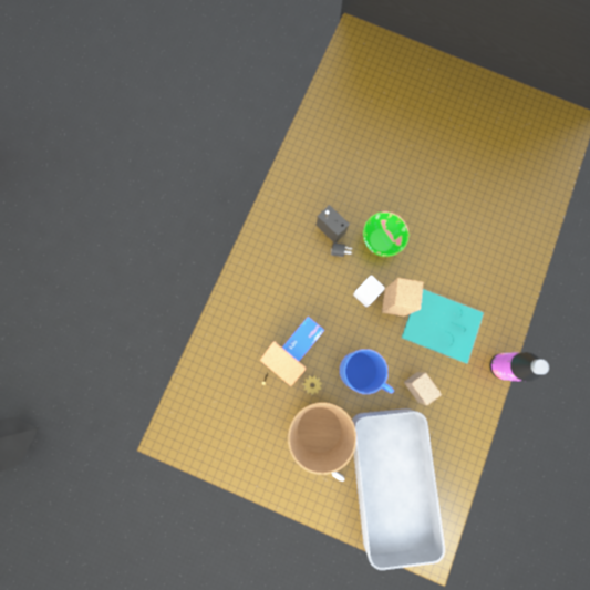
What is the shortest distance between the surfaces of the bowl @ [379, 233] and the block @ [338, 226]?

4 cm

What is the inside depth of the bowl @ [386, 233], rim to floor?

5 cm

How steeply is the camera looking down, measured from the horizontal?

80 degrees

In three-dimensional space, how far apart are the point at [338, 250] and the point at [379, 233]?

13 cm

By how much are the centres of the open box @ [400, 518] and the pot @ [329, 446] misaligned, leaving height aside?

21 cm

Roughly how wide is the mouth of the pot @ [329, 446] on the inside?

14 cm

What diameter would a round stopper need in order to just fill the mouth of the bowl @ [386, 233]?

11 cm

